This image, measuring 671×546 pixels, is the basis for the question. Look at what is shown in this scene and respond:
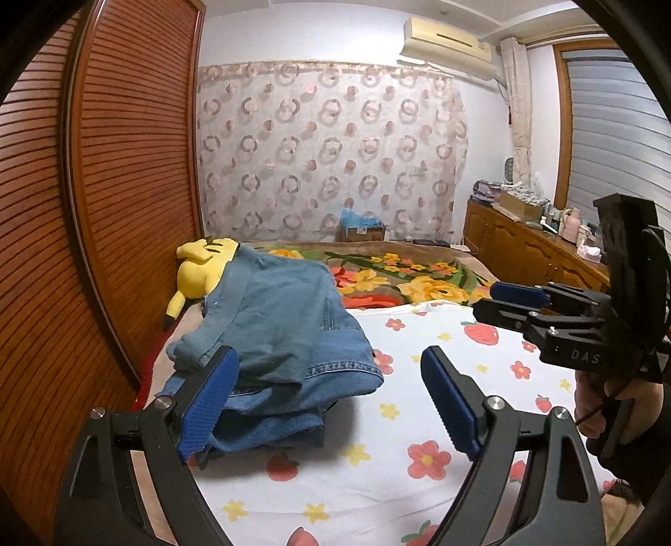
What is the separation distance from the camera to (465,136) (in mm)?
1704

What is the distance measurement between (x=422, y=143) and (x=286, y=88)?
1.143 meters

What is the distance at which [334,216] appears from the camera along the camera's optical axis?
202.2cm

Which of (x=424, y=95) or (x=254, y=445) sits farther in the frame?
(x=424, y=95)

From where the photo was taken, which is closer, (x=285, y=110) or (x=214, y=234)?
(x=285, y=110)

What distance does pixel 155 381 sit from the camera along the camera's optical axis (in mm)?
503

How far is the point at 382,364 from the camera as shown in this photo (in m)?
0.342

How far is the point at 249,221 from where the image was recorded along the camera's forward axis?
1991 millimetres

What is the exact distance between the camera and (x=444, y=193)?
6.334 ft

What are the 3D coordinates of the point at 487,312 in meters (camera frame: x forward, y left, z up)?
(0.201, -0.143, -0.026)

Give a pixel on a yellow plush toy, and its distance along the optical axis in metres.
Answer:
(201,268), 0.817 metres

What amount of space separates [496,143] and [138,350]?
2775 mm

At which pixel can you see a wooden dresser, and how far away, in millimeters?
[524, 251], 1373 millimeters

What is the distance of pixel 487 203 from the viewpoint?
1767 mm

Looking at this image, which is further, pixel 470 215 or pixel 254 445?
pixel 470 215

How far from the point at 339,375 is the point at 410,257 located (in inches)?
48.26

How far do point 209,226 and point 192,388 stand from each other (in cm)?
219.8

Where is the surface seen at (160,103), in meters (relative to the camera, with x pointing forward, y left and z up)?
(0.585, 0.575, 0.617)

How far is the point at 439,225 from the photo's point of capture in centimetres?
205.9
